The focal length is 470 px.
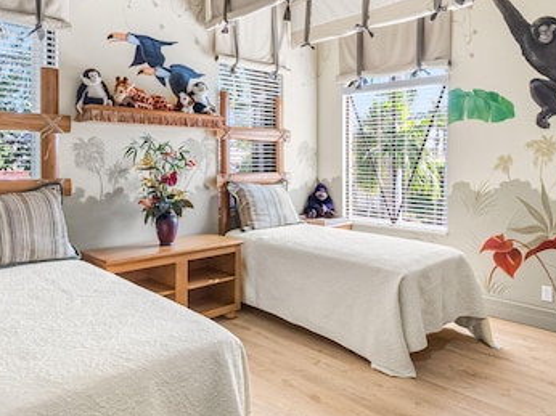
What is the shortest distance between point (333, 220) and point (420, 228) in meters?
0.79

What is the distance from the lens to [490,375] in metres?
2.86

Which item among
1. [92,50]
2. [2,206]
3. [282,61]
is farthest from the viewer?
[282,61]

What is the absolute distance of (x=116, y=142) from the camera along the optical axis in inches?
127

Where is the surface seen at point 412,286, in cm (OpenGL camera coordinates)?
(77, -44, -285)

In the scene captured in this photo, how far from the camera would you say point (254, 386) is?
2623 millimetres

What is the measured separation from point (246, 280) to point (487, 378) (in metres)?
1.70

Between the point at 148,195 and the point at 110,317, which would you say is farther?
the point at 148,195

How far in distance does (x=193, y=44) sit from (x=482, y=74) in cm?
231

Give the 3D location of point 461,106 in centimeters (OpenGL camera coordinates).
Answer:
(147, 84, -386)

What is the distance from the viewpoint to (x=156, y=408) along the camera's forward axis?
1.48 meters

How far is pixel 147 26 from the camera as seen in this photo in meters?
3.36

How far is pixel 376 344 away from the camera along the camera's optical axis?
284 centimetres

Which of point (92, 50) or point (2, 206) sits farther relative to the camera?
point (92, 50)

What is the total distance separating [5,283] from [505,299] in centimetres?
344

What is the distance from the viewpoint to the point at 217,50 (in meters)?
3.82

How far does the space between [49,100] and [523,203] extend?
3.43 m

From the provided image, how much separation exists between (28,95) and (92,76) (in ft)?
1.36

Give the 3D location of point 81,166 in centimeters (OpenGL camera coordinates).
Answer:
(-134, 29, -306)

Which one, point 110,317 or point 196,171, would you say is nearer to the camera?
point 110,317

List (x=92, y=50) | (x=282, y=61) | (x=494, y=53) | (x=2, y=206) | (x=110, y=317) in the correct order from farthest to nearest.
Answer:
(x=282, y=61), (x=494, y=53), (x=92, y=50), (x=2, y=206), (x=110, y=317)

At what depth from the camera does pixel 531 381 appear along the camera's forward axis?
9.17 ft

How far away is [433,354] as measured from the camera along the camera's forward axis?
10.2ft
